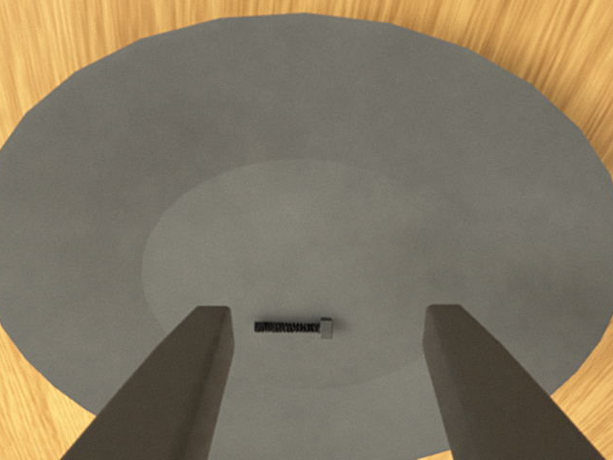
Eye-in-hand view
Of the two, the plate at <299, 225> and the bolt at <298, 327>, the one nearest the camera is the plate.
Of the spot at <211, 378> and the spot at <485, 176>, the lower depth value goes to the spot at <211, 378>.
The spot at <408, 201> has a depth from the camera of 15.8 cm.
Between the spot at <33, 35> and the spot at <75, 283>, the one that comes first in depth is the spot at <33, 35>.
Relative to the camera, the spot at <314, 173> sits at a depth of 15.2 cm.
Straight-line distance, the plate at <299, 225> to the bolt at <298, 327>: 4.9 cm.
